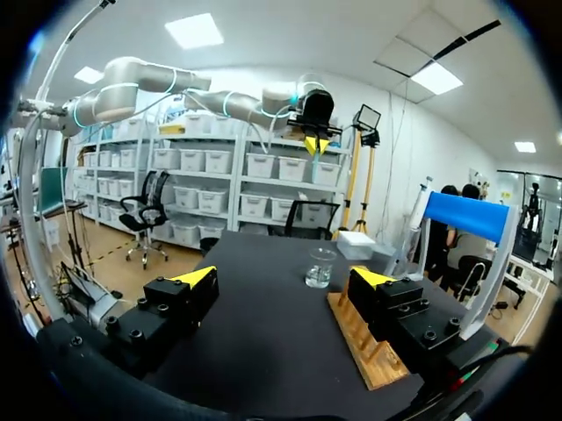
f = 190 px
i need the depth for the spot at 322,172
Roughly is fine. About 1.9 metres
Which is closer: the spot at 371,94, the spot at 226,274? The spot at 226,274
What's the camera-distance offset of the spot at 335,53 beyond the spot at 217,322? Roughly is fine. About 1.4 metres
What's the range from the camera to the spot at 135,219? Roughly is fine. About 1.3 metres
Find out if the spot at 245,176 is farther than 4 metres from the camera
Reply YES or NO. NO
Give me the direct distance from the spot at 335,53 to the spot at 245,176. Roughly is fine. About 1.9 metres
